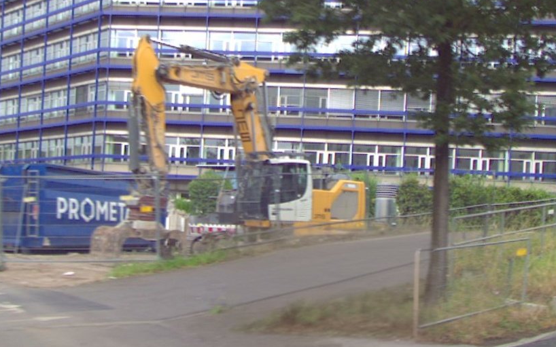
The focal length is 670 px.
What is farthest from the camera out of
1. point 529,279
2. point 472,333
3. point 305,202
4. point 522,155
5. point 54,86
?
point 54,86

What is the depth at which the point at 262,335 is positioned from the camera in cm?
873

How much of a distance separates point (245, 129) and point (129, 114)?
3994 mm

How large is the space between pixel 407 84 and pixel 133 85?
8.18 meters

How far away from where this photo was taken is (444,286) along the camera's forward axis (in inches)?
435

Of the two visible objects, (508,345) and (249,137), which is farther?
(249,137)

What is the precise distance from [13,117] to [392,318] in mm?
54721

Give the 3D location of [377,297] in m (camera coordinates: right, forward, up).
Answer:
(1.39, 9.59, -1.69)

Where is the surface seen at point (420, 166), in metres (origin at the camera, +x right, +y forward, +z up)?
(9.74, 48.10, 0.37)

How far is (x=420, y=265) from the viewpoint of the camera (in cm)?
1099

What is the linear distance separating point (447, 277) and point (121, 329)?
667 cm

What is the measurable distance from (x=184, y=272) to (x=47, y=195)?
25.0 feet

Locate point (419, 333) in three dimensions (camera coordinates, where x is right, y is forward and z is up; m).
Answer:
(1.92, 9.31, -2.12)

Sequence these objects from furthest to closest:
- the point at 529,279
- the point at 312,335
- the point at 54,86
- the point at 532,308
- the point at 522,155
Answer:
the point at 54,86 > the point at 522,155 > the point at 529,279 > the point at 532,308 > the point at 312,335

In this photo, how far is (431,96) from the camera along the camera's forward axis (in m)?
12.1

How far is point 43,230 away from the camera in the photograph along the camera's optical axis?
18737 millimetres

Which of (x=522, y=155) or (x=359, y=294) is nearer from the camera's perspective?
(x=359, y=294)

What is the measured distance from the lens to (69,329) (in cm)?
800

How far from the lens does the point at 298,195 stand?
19.3 m

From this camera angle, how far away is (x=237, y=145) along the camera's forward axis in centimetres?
1999

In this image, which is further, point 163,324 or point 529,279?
point 529,279

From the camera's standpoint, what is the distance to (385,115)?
1940 inches

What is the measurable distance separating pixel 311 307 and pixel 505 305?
3.46 m
